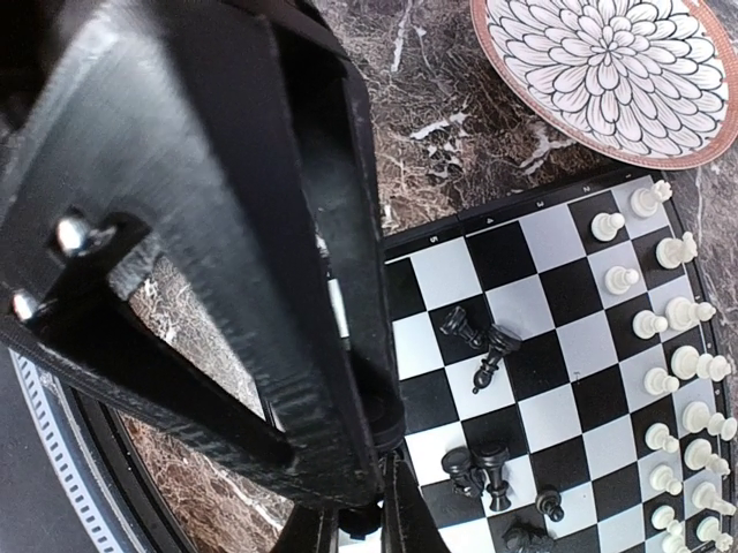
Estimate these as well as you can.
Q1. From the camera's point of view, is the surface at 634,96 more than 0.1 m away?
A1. Yes

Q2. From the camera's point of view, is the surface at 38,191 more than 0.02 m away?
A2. Yes

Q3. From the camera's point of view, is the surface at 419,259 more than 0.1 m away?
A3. Yes

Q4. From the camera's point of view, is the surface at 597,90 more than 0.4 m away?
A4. No

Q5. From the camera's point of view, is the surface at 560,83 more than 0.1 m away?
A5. Yes

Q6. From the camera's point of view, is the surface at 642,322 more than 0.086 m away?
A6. Yes

